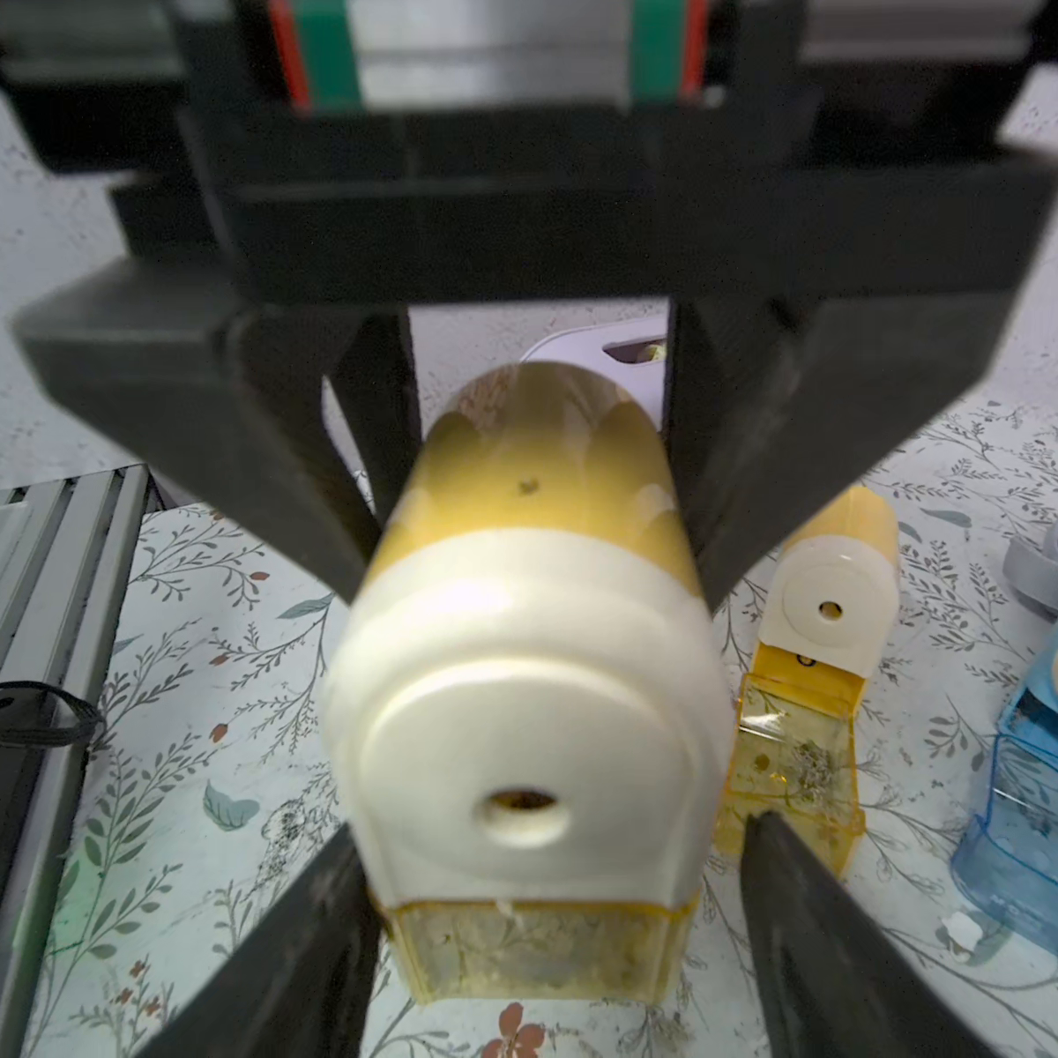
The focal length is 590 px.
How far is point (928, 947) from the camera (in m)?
0.198
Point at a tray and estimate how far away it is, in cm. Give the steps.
Location: (537, 954)
Opposite edges: (400, 955), (684, 949)
Apparent span = sqrt((684 - 400)^2 + (955 - 949)^2) = 284 px
Real span: about 4.2 cm
Distance from the camera = focal length * real span / apparent span = 590 * 4.2 / 284 = 8.7 cm
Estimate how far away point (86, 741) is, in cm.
25.6
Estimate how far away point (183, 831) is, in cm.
22.4
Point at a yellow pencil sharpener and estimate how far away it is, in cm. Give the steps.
Location: (524, 588)
Opposite edges: (326, 682), (724, 682)
Apparent span = 724 - 326 = 398 px
Real span: about 4.1 cm
Distance from the camera = focal length * real span / apparent span = 590 * 4.1 / 398 = 6.1 cm
